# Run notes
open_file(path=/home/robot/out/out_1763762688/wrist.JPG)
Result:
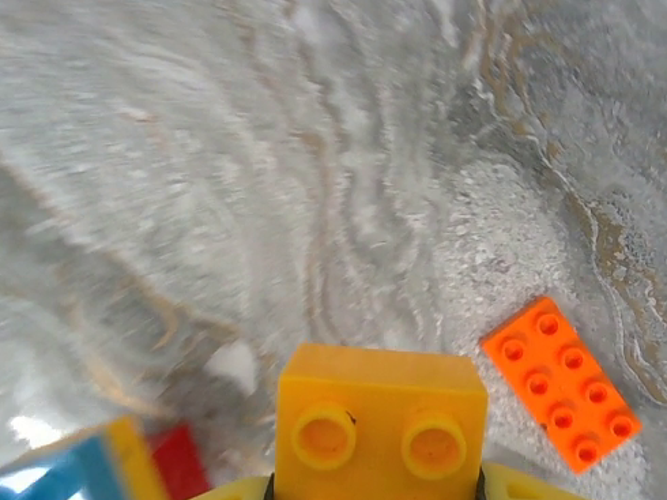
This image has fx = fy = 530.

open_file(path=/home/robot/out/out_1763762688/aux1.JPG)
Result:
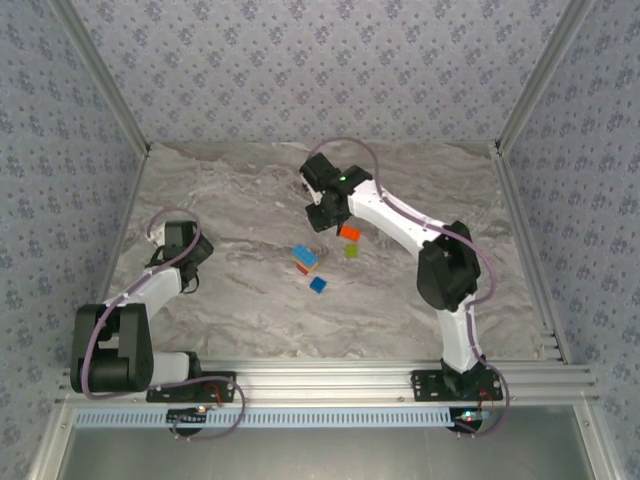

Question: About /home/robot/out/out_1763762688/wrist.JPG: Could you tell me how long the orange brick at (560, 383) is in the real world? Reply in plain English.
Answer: The physical length of the orange brick at (560, 383) comes to roughly 0.064 meters.

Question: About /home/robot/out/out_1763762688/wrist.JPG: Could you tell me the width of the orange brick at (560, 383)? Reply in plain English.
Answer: The true width of the orange brick at (560, 383) is 0.032 meters.

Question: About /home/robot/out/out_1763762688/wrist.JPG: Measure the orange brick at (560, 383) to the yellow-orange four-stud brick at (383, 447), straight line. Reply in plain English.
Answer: The estimated distance from the yellow-orange four-stud brick at (383, 447) to the orange brick at (560, 383) is 0.137 meters.

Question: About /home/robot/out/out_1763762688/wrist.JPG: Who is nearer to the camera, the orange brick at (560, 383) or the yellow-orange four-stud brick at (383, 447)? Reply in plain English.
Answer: Comparing the orange brick at (560, 383) with the yellow-orange four-stud brick at (383, 447), the nearer to the camera is the yellow-orange four-stud brick.

